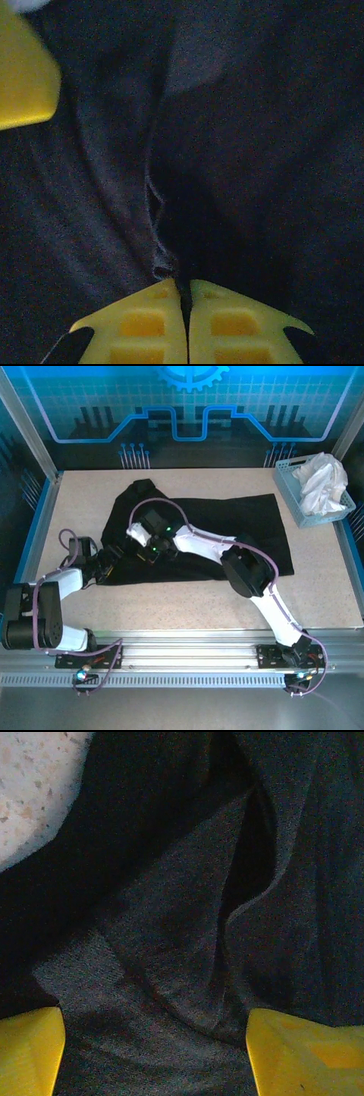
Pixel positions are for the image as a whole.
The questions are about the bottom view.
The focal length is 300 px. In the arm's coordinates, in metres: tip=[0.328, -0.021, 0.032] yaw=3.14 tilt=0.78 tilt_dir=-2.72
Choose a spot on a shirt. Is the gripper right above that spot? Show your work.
Shirt: at (212, 906)
Where the gripper would land: (128, 1008)
Error right in the picture ≈ 0.034 m
Error up in the picture ≈ 0.033 m
Picture right, in the arm's axes = (cos(yaw), sin(yaw)) = (cos(3.14), sin(3.14)) = (-1.000, 0.002)
Picture up, in the arm's axes = (-sin(yaw), cos(yaw)) = (-0.002, -1.000)
Move = error right × picture right + error up × picture up = 0.034 × (-1.000, 0.002) + 0.033 × (-0.002, -1.000) = (-0.034, -0.033) m
Goal = tip + move = (0.328, -0.021) + (-0.034, -0.033) = (0.294, -0.054) m
Distance to move = √((-0.034)² + (-0.033)²) = 0.047 m
Lined up (within 0.02 m)? 0.047 ≥ 0.02, so no
